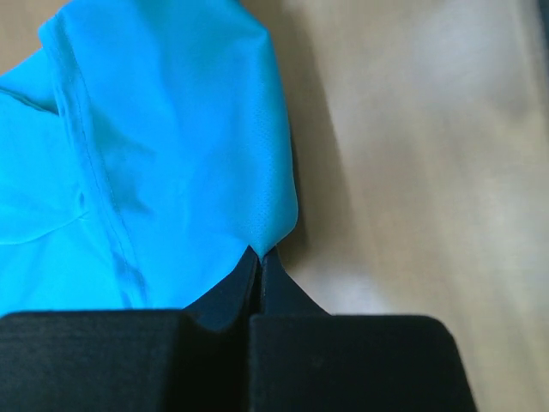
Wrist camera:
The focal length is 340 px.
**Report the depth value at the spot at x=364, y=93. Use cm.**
Approximately 18.9 centimeters.

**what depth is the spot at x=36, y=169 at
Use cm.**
Maybe 25.4 centimeters.

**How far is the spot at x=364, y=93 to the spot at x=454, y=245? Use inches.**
Approximately 3.8 inches.

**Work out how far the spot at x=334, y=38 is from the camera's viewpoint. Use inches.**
The depth is 7.5 inches.

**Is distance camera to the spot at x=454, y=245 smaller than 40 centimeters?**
Yes.

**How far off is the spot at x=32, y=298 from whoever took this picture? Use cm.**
Around 27.6 centimeters.

